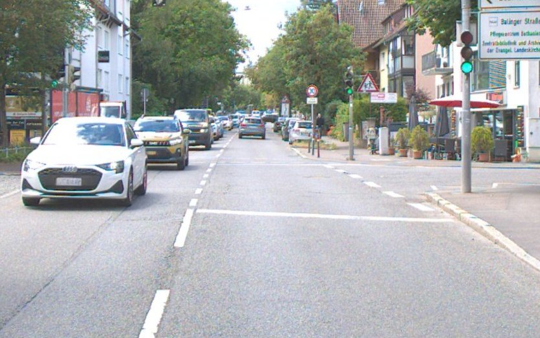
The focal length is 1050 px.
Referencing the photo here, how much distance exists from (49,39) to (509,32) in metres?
14.3

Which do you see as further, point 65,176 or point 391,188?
point 391,188

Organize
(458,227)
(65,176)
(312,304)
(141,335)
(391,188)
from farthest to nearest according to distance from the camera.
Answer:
1. (391,188)
2. (65,176)
3. (458,227)
4. (312,304)
5. (141,335)

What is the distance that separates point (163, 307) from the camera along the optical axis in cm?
857

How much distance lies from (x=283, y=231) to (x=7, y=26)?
15899 mm

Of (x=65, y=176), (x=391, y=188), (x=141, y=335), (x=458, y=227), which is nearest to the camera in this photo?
(x=141, y=335)

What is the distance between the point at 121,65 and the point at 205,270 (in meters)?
65.0

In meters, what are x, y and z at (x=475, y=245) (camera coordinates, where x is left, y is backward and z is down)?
(-2.64, -13.53, 0.93)

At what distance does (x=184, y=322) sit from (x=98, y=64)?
59.8 metres

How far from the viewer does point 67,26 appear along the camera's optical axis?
31917 millimetres

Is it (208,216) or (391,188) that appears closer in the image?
(208,216)

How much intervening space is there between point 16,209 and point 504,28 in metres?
10.1

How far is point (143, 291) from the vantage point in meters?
9.27

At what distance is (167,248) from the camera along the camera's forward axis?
39.9 ft

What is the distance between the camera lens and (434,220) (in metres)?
16.9

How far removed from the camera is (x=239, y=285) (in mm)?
9762

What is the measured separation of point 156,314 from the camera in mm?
8248

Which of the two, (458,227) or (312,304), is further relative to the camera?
(458,227)

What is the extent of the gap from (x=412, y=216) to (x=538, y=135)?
20301 millimetres

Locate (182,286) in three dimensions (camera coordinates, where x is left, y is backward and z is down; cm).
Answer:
(80, -963, 102)

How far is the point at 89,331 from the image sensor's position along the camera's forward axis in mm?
7628

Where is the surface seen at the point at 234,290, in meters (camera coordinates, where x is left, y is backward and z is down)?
(0.32, -9.50, 1.04)

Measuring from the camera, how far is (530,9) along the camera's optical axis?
20502 mm
